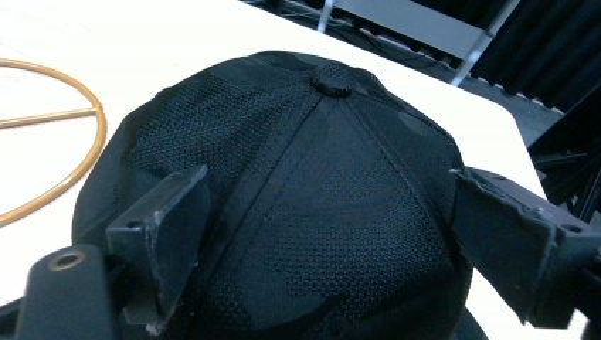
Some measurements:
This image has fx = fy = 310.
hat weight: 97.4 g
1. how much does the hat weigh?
97.4 g
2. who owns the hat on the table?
can't tell from the photo
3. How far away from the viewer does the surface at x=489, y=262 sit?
roughly 0.077 meters
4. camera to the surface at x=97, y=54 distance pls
roughly 0.274 meters
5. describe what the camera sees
A black cap with mesh panels sits on a white table between two dark gripper fingers, with part of a tan ring-shaped object at the left edge.
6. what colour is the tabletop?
white
